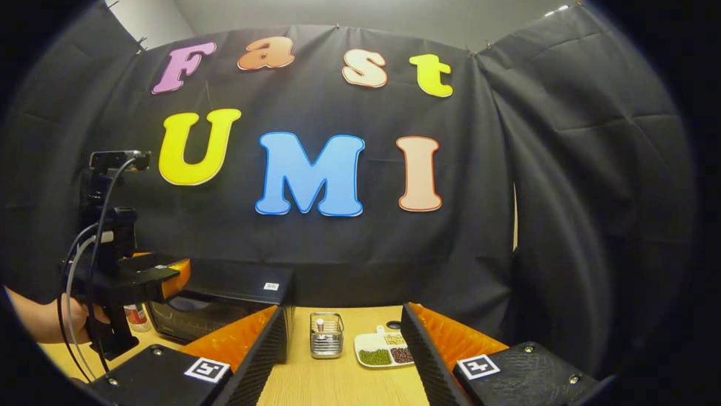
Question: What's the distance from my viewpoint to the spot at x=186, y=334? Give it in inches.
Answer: 13.1 inches

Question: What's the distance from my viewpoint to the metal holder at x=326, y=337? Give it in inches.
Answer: 17.8 inches

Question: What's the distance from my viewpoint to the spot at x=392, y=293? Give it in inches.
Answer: 29.9 inches

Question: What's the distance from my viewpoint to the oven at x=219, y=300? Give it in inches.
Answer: 13.8 inches

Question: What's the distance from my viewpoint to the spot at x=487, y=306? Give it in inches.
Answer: 29.5 inches

